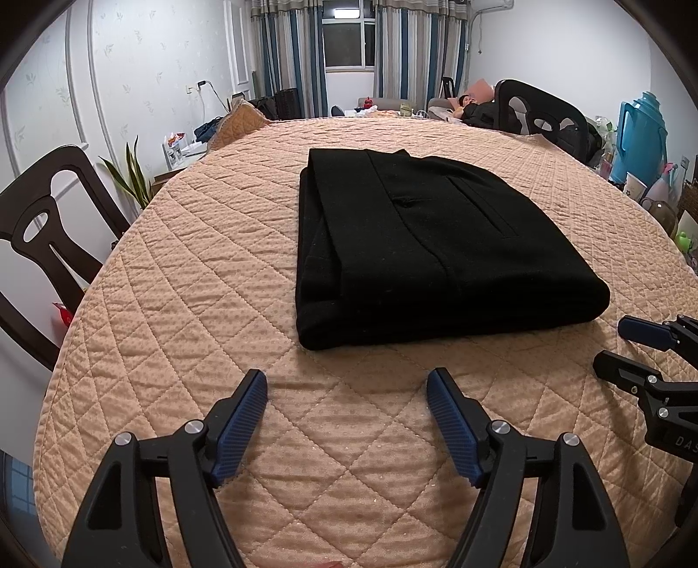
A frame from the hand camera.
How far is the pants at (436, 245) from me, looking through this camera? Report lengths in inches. around 5.4 in
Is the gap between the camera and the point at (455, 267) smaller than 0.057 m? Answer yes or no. no
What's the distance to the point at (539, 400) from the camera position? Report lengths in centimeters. around 10.1 cm
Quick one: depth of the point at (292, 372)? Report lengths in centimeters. around 12.2 cm
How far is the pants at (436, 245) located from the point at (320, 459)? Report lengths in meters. around 0.119 m
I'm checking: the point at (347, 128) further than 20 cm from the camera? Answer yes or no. yes
